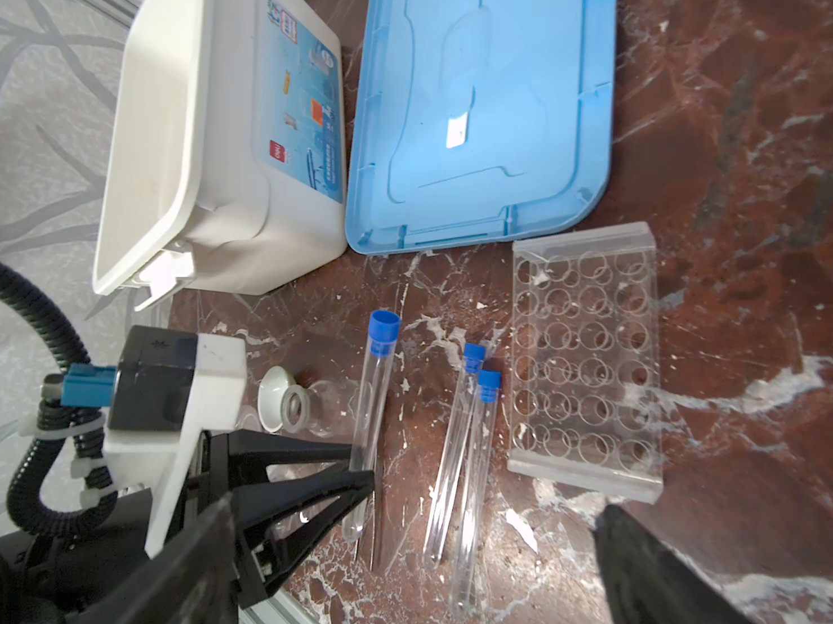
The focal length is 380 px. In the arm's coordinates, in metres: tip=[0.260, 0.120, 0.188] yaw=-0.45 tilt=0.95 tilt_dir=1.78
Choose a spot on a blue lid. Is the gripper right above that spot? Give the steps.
Blue lid: pixel (481, 144)
Spot straight below the gripper: (597, 447)
Offset right in the picture ≈ -0.062 m
Offset up in the picture ≈ 0.218 m
Picture right, in the arm's axes = (cos(yaw), sin(yaw)) = (cos(-0.45), sin(-0.45)) = (0.900, -0.435)
Picture up, in the arm's axes = (-sin(yaw), cos(yaw)) = (0.435, 0.900)
Move = offset right × picture right + offset up × picture up = -0.062 × (0.900, -0.435) + 0.218 × (0.435, 0.900) = (0.039, 0.223) m
New position = tip + move = (0.260, 0.120) + (0.039, 0.223) = (0.299, 0.343) m
Distance to move = √(0.039² + 0.223²) = 0.226 m
Lined up (within 0.02 m)? 0.226 ≥ 0.02, so no
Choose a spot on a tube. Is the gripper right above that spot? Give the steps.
Tube: pixel (451, 461)
Spot straight below the gripper: (597, 447)
Offset right in the picture ≈ -0.107 m
Offset up in the picture ≈ -0.016 m
Picture right, in the arm's axes = (cos(yaw), sin(yaw)) = (cos(-0.45), sin(-0.45)) = (0.900, -0.435)
Picture up, in the arm's axes = (-sin(yaw), cos(yaw)) = (0.435, 0.900)
Move = offset right × picture right + offset up × picture up = -0.107 × (0.900, -0.435) + (-0.016) × (0.435, 0.900) = (-0.103, 0.032) m
New position = tip + move = (0.260, 0.120) + (-0.103, 0.032) = (0.157, 0.152) m
Distance to move = √((-0.103)² + 0.032²) = 0.108 m
Lined up (within 0.02 m)? 0.108 ≥ 0.02, so no
